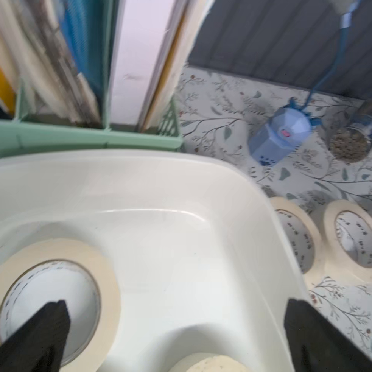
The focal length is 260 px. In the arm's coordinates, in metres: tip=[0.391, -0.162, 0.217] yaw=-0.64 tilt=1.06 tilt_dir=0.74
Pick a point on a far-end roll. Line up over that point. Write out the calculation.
Far-end roll: at (47, 251)
Going straight down, the gripper lands at: (114, 329)
Error right in the picture ≈ -0.069 m
Error up in the picture ≈ 0.058 m
Picture right, in the arm's axes = (cos(yaw), sin(yaw)) = (cos(-0.64), sin(-0.64)) = (0.802, -0.597)
Picture up, in the arm's axes = (-sin(yaw), cos(yaw)) = (0.597, 0.802)
Move = error right × picture right + error up × picture up = -0.069 × (0.802, -0.597) + 0.058 × (0.597, 0.802) = (-0.021, 0.088) m
Target = tip + move = (0.391, -0.162) + (-0.021, 0.088) = (0.370, -0.074) m
Length of the move = √((-0.021)² + 0.088²) = 0.090 m
Lined up to begin with (within 0.02 m)? 0.090 ≥ 0.02, so no
